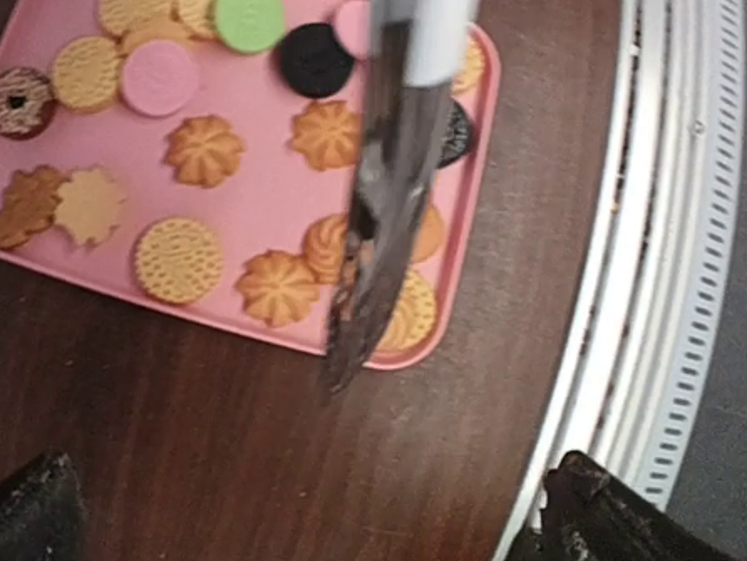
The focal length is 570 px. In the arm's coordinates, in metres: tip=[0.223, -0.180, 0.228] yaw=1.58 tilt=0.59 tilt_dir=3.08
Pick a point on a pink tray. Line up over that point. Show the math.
Pink tray: pixel (262, 211)
Going straight down, the gripper lands at: (293, 357)
Gap right in the image ≈ -0.018 m
Gap up in the image ≈ 0.082 m
Image right, in the arm's axes = (cos(yaw), sin(yaw)) = (cos(1.58), sin(1.58)) = (-0.009, 1.000)
Image up, in the arm's axes = (-sin(yaw), cos(yaw)) = (-1.000, -0.009)
Move = gap right · image right + gap up · image up = -0.018 · (-0.009, 1.000) + 0.082 · (-1.000, -0.009) = (-0.082, -0.019) m
New position = tip + move = (0.223, -0.180) + (-0.082, -0.019) = (0.141, -0.199) m
Distance to move = √((-0.082)² + (-0.019)²) = 0.084 m
Lined up before the move (within 0.02 m)? 0.084 ≥ 0.02, so no
